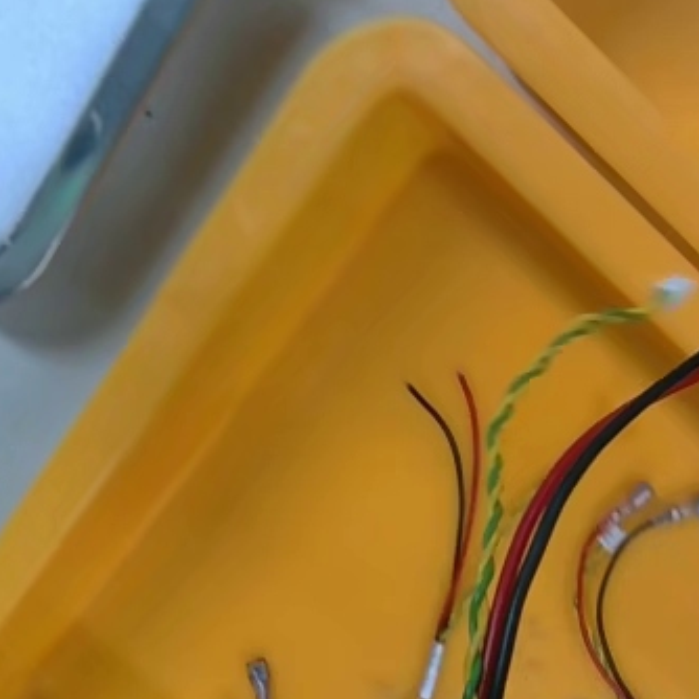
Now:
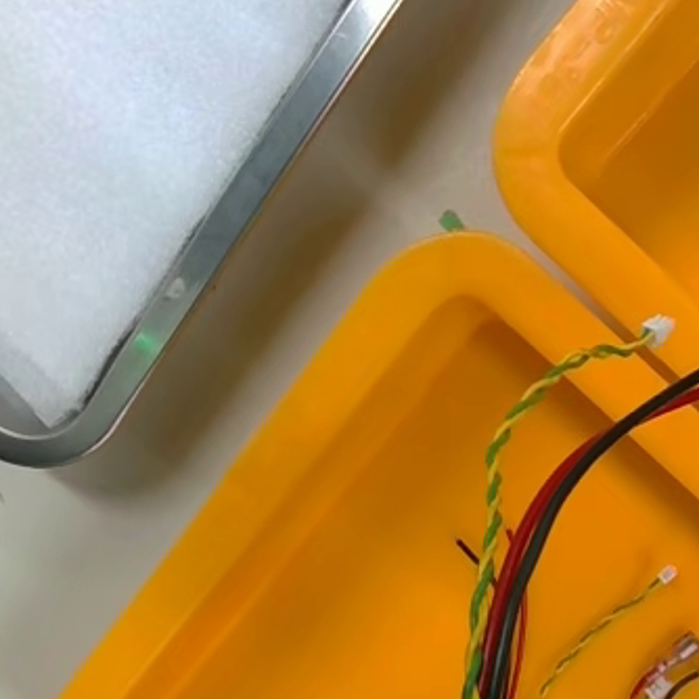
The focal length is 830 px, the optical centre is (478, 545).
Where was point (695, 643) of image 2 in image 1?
[649, 490]
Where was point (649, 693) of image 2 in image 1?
[603, 542]
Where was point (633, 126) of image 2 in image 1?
out of view
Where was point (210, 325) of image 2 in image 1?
[145, 156]
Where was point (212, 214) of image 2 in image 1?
[137, 18]
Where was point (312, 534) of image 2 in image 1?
[260, 382]
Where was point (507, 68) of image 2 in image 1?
out of view
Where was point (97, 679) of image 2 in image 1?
[35, 516]
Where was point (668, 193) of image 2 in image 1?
[625, 4]
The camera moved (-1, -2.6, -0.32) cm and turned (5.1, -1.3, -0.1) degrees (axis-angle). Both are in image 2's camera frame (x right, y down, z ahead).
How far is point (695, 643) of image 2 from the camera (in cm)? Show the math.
Match in image 1: (649, 490)
Lens distortion: small
Corrected for the turn = (649, 490) rotated by (-5.1, 1.3, 0.1) degrees = (668, 564)
Parallax in y = 564 - 643 = -79 px
Pixels from centre = 564 - 545 = 19 px
Depth = (focal length * move down - pixels from centre * move ahead) / parallax = (830 * (-2.6) - 19 * (-0.32)) / (-79) = (-2158 - (-6.08)) / (-79) = -2151.92 / (-79) = 27.2 cm
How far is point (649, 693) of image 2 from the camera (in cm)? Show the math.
Match in image 1: (603, 542)
Lens distortion: small
Corrected for the turn = (603, 542) rotated by (-5.1, 1.3, 0.1) degrees = (623, 616)
Parallax in y = 616 - 693 = -77 px
Pixels from centre = 616 - 545 = 71 px
Depth = (focal length * move down - pixels from centre * move ahead) / parallax = (830 * (-2.6) - 71 * (-0.32)) / (-77) = (-2158 - (-22.72)) / (-77) = -2135.28 / (-77) = 27.7 cm
